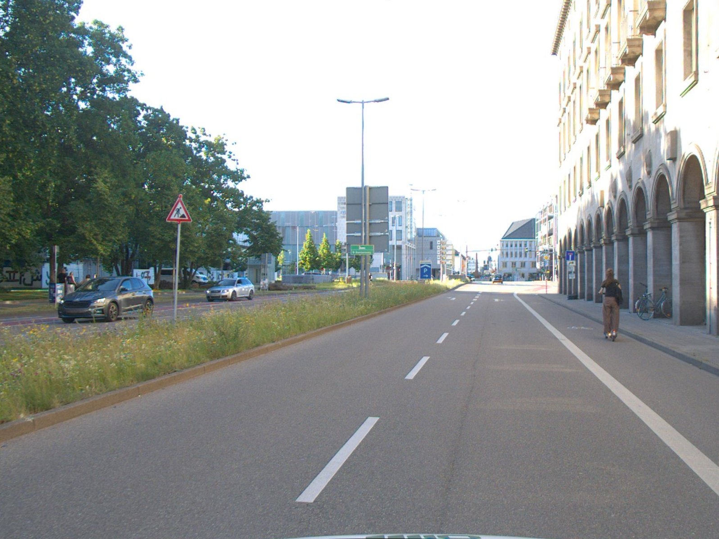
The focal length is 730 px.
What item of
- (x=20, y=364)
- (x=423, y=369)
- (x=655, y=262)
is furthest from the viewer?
(x=655, y=262)

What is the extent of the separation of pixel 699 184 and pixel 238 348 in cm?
1515

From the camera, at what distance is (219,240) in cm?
5900

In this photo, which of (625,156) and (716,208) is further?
(625,156)

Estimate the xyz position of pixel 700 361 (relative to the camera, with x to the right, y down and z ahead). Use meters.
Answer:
(6.22, 1.60, 13.05)

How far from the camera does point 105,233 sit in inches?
1611

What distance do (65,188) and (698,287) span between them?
124 feet

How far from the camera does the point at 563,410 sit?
27.3ft

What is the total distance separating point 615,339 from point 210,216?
1905 inches

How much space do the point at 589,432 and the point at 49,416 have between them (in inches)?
208

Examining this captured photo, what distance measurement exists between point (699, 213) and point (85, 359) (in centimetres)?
1810

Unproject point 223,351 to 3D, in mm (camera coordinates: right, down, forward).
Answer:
(-2257, 1304, 12122)

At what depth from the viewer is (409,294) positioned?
37862 millimetres

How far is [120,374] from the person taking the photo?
8.88 metres

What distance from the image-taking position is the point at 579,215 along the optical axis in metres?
45.7

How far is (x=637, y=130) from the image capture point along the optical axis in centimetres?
2674

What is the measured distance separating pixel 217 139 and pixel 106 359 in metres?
63.9

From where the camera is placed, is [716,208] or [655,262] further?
[655,262]

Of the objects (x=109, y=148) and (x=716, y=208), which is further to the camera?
(x=109, y=148)

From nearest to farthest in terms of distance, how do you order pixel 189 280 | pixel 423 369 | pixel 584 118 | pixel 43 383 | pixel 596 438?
pixel 596 438
pixel 43 383
pixel 423 369
pixel 584 118
pixel 189 280

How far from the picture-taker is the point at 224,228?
58.6 metres

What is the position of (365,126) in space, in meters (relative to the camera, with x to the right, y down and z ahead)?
(0.24, -5.98, 31.88)

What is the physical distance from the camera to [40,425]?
22.4ft
